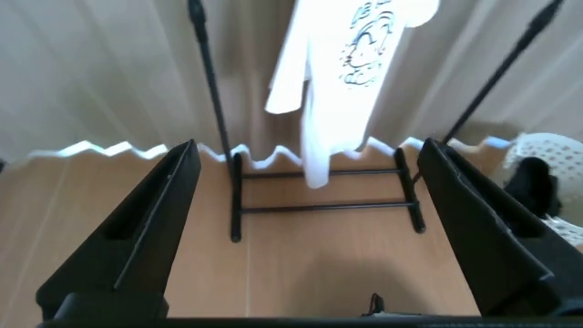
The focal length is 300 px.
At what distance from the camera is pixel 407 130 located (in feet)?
4.14

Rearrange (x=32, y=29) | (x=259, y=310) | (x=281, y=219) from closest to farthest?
(x=32, y=29) < (x=259, y=310) < (x=281, y=219)

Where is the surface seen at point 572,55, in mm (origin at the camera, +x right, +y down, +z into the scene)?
(914, -347, 944)

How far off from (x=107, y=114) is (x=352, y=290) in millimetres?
1117

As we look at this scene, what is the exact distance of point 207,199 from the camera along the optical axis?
4.123 ft

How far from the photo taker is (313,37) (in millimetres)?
438

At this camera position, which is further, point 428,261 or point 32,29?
point 428,261

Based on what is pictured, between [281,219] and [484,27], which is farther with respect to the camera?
[281,219]

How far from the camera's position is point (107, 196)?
1.26 metres

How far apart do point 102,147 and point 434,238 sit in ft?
4.80

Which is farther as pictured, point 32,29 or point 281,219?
point 281,219

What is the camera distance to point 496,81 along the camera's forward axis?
29.49 inches

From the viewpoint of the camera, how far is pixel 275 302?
3.463 ft

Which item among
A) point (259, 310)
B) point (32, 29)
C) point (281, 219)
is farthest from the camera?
point (281, 219)

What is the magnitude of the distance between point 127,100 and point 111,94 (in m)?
0.05

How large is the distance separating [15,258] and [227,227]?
0.79m

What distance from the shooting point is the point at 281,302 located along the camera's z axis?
1.06 meters

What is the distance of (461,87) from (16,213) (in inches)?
71.31

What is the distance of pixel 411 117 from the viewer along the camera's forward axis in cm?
119.1

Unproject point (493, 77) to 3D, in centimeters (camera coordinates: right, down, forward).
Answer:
(52.4, -21.8, 74.9)

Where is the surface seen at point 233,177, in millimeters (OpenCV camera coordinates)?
(-197, 49, 1115)

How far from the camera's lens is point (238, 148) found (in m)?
1.35

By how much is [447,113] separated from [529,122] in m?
0.42
